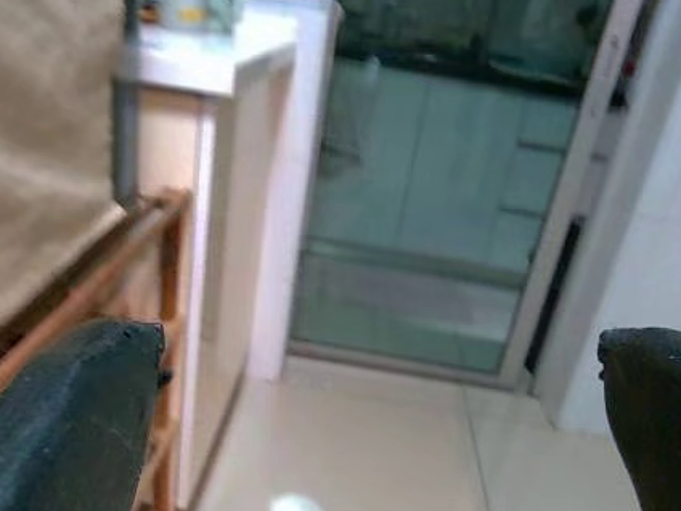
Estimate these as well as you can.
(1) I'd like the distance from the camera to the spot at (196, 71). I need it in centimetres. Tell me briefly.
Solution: Approximately 72.9cm.
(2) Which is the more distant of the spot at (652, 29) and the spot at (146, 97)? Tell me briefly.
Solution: The spot at (652, 29), I'd say.
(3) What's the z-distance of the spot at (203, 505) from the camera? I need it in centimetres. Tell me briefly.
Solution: I'd say 107.1cm.
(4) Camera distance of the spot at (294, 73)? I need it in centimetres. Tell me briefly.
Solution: 118.0cm, roughly.
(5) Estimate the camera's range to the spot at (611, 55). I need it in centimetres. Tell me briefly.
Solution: 127.4cm or so.
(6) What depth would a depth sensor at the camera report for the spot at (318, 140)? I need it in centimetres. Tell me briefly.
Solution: It's 129.3cm away.
